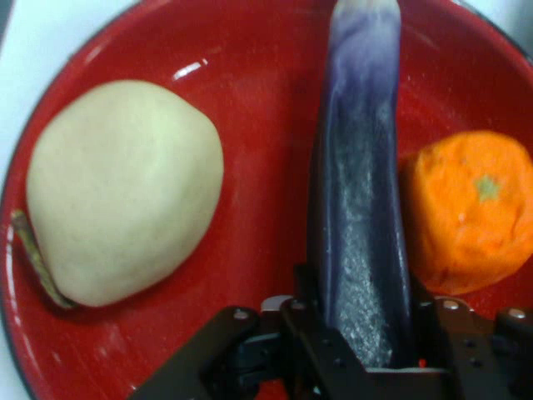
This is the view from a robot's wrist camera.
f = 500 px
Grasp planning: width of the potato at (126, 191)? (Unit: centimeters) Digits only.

8.8

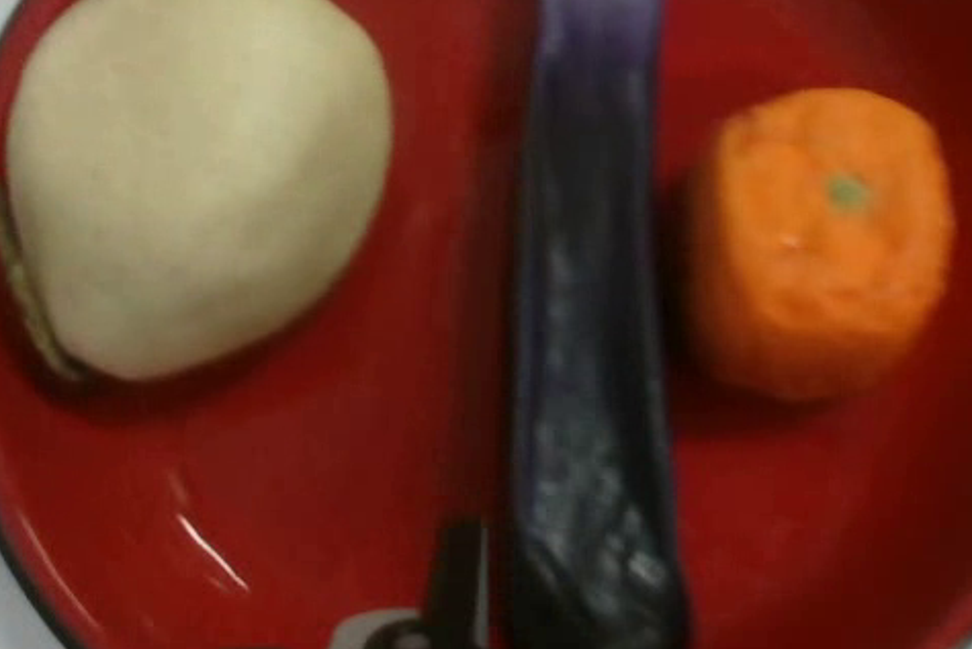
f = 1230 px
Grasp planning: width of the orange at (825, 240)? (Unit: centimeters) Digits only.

5.3

